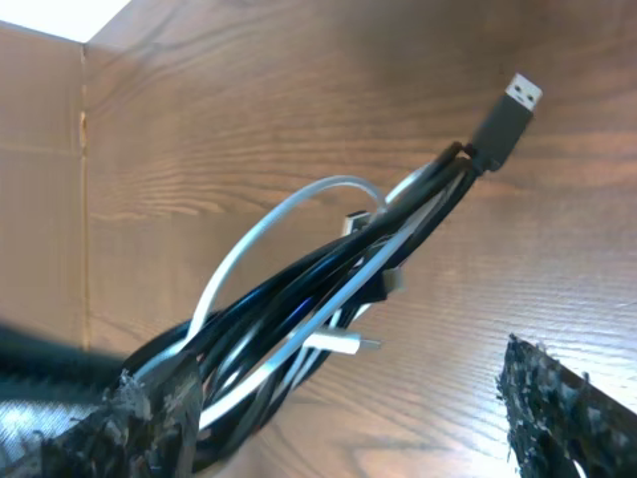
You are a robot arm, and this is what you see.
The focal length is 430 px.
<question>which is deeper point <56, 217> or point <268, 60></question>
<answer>point <56, 217></answer>
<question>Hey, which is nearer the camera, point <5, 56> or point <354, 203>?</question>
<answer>point <354, 203></answer>
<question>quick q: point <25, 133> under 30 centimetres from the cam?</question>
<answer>No.</answer>
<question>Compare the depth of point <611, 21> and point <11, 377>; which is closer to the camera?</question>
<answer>point <11, 377></answer>
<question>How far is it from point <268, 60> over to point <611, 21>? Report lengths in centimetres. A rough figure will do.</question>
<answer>31</answer>
